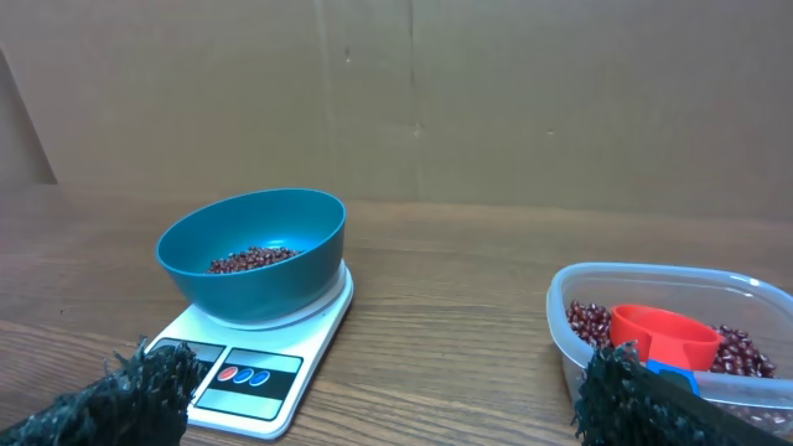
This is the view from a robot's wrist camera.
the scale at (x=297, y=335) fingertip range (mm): 272
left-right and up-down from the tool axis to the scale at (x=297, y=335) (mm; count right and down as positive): (-84, 162)
